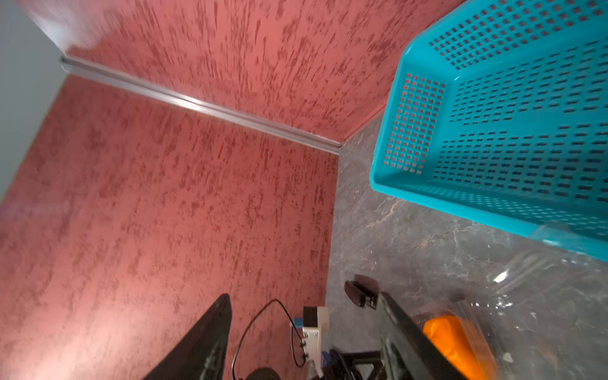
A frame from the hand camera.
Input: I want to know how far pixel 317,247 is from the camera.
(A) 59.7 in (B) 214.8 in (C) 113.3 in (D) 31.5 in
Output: (D) 31.5 in
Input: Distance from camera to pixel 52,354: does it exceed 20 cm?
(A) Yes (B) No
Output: (A) Yes
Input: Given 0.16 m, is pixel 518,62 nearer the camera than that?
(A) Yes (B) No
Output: (B) No
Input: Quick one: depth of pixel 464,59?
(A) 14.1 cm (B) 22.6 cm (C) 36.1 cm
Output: (C) 36.1 cm
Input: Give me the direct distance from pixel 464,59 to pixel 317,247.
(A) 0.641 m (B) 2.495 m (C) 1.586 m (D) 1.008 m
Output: (A) 0.641 m
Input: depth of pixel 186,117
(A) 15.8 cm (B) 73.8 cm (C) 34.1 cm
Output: (B) 73.8 cm
